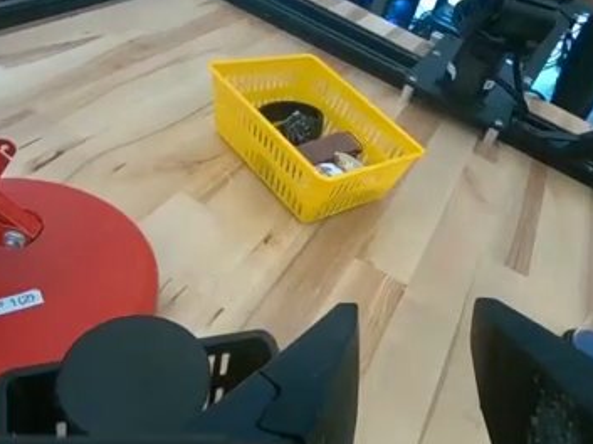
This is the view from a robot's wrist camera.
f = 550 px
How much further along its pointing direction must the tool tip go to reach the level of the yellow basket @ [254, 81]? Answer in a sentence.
The fingertips would draw level with the yellow basket @ [254, 81] after a forward move of 37.8 centimeters.
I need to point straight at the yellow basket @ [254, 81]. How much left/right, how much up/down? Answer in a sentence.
For a straight-on approach to the yellow basket @ [254, 81], shift the end effector 11.1 centimeters left and 1.4 centimeters up.
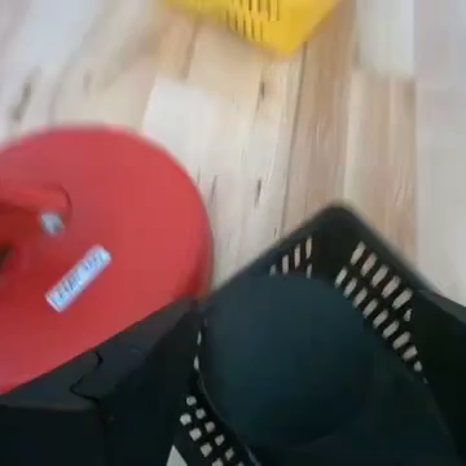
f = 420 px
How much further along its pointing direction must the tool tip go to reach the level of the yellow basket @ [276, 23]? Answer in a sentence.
The fingertips would draw level with the yellow basket @ [276, 23] after a forward move of 20.4 centimeters.
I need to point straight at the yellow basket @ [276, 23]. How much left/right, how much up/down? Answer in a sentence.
For a straight-on approach to the yellow basket @ [276, 23], shift the end effector 0.8 centimeters left and 9.3 centimeters up.
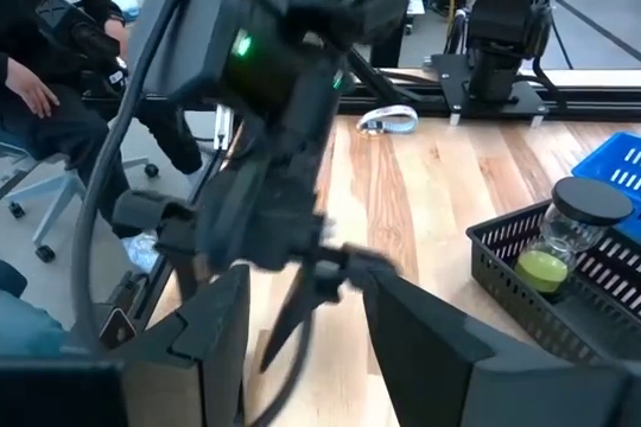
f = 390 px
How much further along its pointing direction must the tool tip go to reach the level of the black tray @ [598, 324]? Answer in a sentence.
The fingertips would draw level with the black tray @ [598, 324] after a forward move of 16.0 centimeters.
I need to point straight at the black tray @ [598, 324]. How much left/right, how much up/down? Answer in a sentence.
For a straight-on approach to the black tray @ [598, 324], shift the end effector 25.0 centimeters right and 13.3 centimeters down.
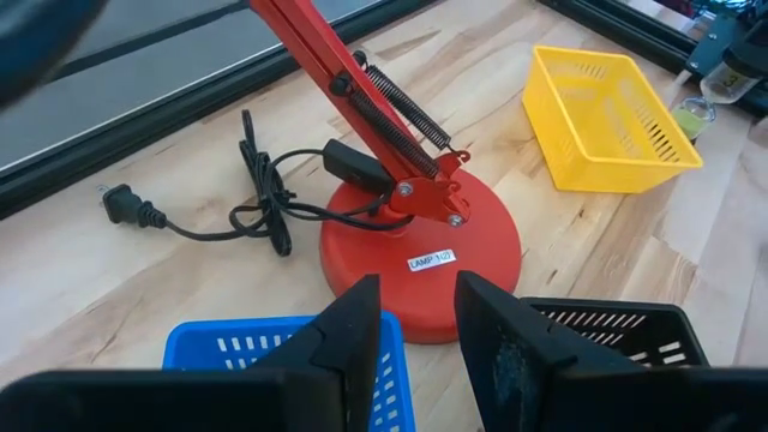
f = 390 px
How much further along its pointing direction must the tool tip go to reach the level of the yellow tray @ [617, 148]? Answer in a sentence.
The fingertips would draw level with the yellow tray @ [617, 148] after a forward move of 30.5 centimeters.
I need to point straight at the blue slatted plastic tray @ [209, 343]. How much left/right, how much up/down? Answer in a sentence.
For a straight-on approach to the blue slatted plastic tray @ [209, 343], shift the end effector 10.0 centimeters left and 7.1 centimeters down.
